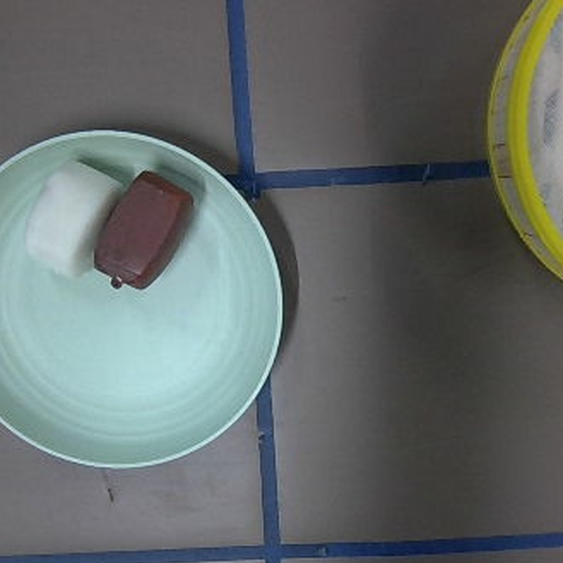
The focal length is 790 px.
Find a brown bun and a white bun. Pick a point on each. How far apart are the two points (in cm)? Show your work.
Brown bun: pixel (144, 228), depth ≈ 44.2 cm
White bun: pixel (64, 218), depth ≈ 44.5 cm
Difference in the image plane ≈ 4.6 cm
Depth difference = 44.5 - 44.2 = 0.3 cm
Total distance = sqrt(difference in the image plane^2 + depth difference^2) = sqrt(4.6^2 + 0.3^2) = 4.6 cm
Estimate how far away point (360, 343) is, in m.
0.495
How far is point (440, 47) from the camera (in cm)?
46.2
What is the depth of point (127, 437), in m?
0.490
